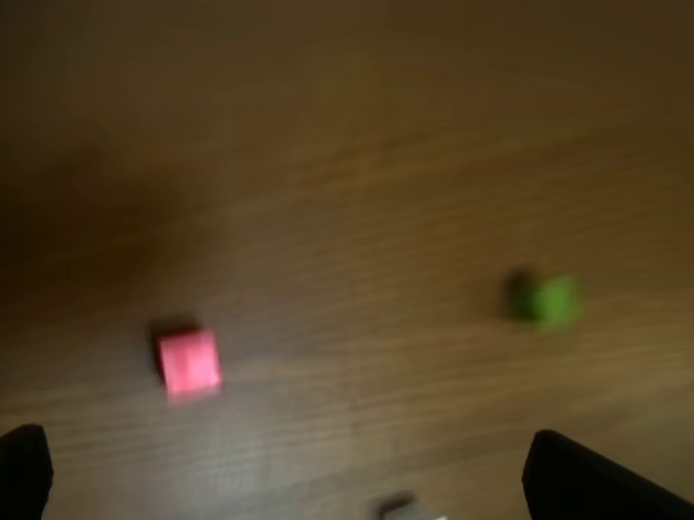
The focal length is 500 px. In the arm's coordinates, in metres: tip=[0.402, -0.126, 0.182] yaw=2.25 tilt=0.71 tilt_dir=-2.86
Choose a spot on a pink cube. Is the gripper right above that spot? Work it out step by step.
Pink cube: at (189, 362)
Spot straight below the gripper: (179, 396)
Offset right in the image ≈ 0.003 m
Offset up in the image ≈ 0.018 m
Image right, in the arm's axes = (cos(yaw), sin(yaw)) = (cos(2.25), sin(2.25)) = (-0.628, 0.778)
Image up, in the arm's axes = (-sin(yaw), cos(yaw)) = (-0.778, -0.628)
Move = offset right * image right + offset up * image up = 0.003 * (-0.628, 0.778) + 0.018 * (-0.778, -0.628) = (-0.016, -0.009) m
New position = tip + move = (0.402, -0.126) + (-0.016, -0.009) = (0.386, -0.135) m
Distance to move = sqrt((-0.016)^2 + (-0.009)^2) = 0.018 m
Lined up (within 0.02 m)? 0.018 < 0.02, so yes
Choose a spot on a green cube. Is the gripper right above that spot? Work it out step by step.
Green cube: at (542, 298)
Spot straight below the gripper: (179, 396)
Offset right in the image ≈ 0.239 m
Offset up in the image ≈ 0.069 m
Image right, in the arm's axes = (cos(yaw), sin(yaw)) = (cos(2.25), sin(2.25)) = (-0.628, 0.778)
Image up, in the arm's axes = (-sin(yaw), cos(yaw)) = (-0.778, -0.628)
Move = offset right * image right + offset up * image up = 0.239 * (-0.628, 0.778) + 0.069 * (-0.778, -0.628) = (-0.204, 0.143) m
New position = tip + move = (0.402, -0.126) + (-0.204, 0.143) = (0.198, 0.017) m
Distance to move = sqrt((-0.204)^2 + 0.143^2) = 0.249 m
Lined up (within 0.02 m)? 0.249 >= 0.02, so no
